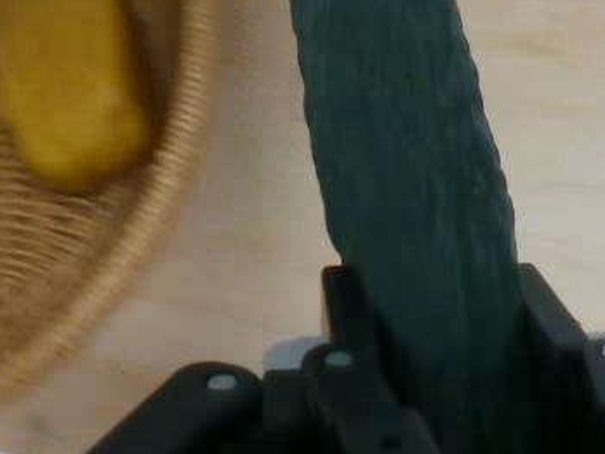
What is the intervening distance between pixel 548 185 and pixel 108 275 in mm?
161

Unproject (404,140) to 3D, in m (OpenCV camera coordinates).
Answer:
(0.017, -0.015, 0.179)

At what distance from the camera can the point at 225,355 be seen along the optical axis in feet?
1.28

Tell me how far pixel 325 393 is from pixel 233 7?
0.999ft

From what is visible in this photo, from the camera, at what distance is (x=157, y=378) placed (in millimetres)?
394

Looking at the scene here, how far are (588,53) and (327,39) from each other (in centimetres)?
22.8

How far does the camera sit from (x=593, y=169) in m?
0.38

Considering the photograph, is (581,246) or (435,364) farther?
(581,246)

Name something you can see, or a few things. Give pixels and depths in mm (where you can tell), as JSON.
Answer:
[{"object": "oval wicker basket", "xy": [167, 138]}, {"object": "long dark green cucumber", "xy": [393, 120], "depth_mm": 180}]

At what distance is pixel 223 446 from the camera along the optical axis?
139mm

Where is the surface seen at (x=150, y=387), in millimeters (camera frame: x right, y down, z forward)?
(-57, 60, 394)

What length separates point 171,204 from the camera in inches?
13.07

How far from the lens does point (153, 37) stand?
405mm

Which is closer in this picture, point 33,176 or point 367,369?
point 367,369

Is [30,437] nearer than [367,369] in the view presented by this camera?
No

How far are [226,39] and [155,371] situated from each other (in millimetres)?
134

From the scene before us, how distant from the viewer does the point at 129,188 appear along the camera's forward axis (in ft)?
1.32

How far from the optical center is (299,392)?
152 mm
